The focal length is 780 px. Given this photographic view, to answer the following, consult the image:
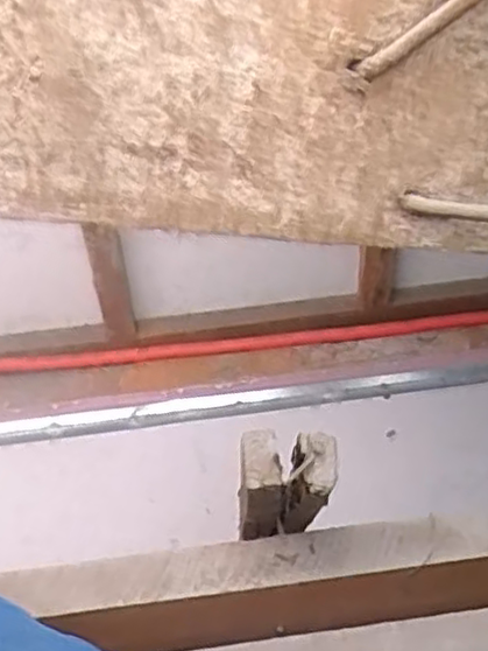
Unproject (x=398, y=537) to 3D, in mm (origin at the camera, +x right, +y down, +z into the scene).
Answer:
(116, 158, 568)

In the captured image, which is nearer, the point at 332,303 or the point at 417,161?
the point at 417,161

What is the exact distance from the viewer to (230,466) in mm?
1232

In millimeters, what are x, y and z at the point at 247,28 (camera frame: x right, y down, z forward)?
(1, -82, 228)

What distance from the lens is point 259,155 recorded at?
255mm

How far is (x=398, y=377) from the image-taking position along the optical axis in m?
1.336

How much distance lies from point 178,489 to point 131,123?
100.8cm

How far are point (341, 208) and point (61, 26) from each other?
0.104 meters

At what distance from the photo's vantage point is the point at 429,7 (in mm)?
230

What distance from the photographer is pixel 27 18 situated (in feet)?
0.727

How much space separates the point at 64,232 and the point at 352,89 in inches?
40.31

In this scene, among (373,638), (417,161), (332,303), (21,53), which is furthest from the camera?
(332,303)

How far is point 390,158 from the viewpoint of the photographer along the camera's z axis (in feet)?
0.859

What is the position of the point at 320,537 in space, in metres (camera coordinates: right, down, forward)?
(0.057, 0.157, 0.567)

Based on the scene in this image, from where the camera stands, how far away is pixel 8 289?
1317 millimetres

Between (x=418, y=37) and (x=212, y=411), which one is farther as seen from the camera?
(x=212, y=411)

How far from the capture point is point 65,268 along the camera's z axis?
127.2 centimetres

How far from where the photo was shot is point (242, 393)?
1310 mm

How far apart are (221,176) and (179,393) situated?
108.0 cm

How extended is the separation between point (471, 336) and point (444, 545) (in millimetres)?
833

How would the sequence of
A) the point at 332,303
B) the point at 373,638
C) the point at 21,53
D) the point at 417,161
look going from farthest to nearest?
the point at 332,303 > the point at 373,638 > the point at 417,161 > the point at 21,53

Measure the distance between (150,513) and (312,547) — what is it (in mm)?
616

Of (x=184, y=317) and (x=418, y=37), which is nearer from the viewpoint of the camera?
(x=418, y=37)
